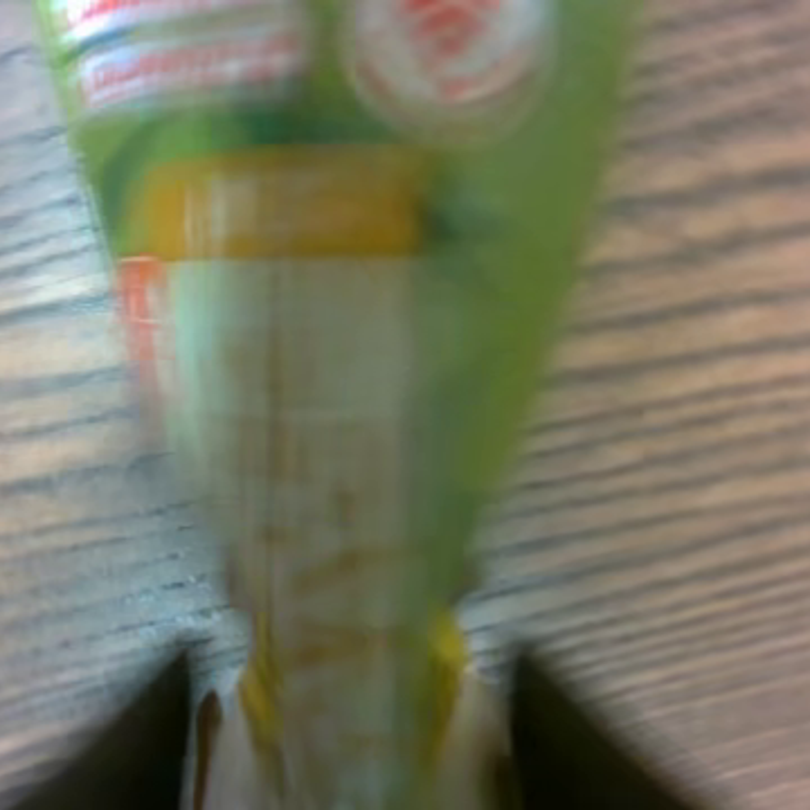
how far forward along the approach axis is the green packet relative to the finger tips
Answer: About 4.2 cm.
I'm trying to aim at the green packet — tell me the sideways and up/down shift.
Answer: Left by 0.1 cm / up by 6.0 cm.
